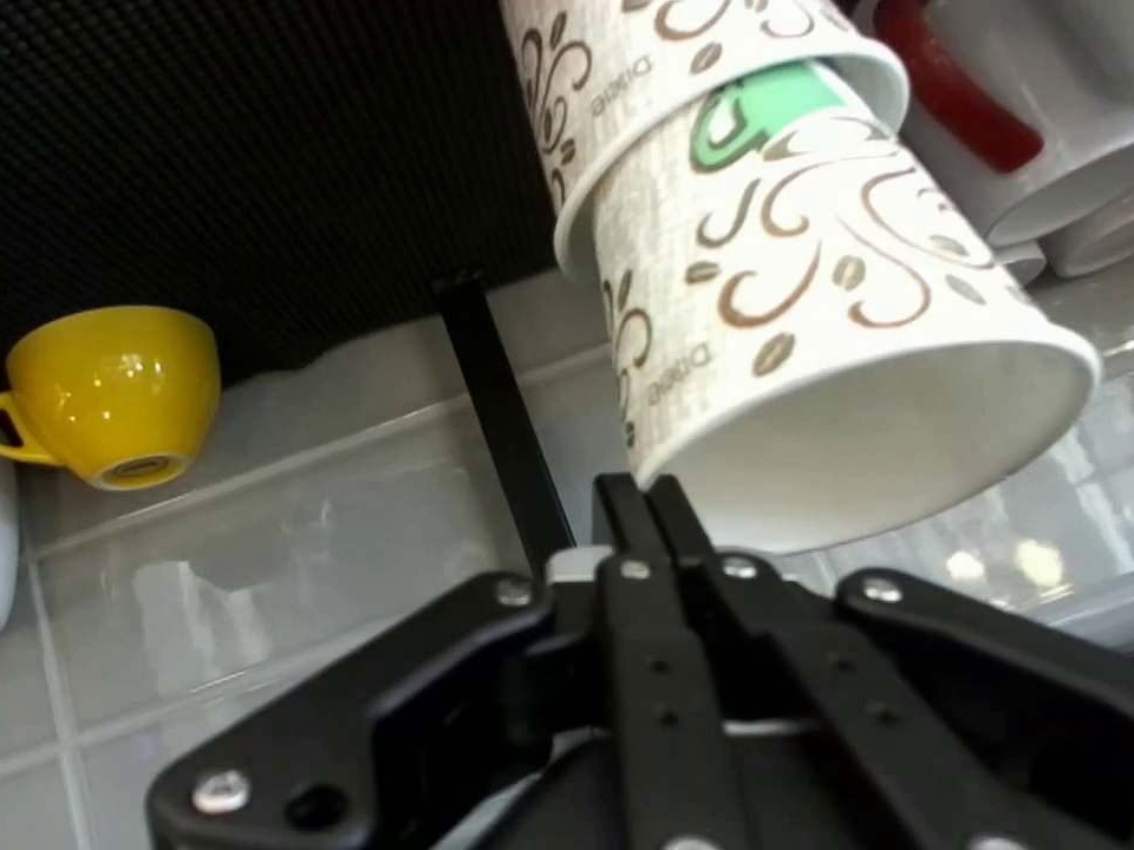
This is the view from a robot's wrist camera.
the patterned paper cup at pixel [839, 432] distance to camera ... 19.3 centimeters
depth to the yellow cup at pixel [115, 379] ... 37.7 centimeters
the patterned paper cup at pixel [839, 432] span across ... 10.1 centimeters
